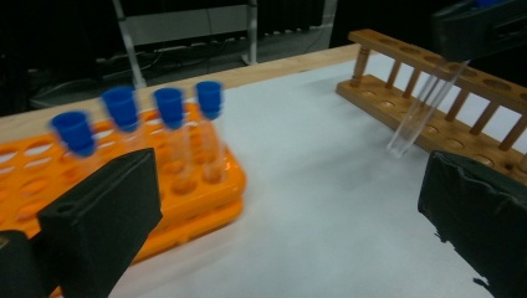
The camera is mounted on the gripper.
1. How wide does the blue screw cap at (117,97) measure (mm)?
12 mm
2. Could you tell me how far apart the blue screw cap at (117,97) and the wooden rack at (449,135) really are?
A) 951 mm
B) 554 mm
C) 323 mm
C)
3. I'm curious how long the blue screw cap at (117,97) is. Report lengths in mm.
22 mm
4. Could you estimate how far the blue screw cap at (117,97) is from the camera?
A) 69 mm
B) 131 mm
B)
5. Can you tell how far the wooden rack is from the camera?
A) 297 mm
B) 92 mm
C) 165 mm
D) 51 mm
A)
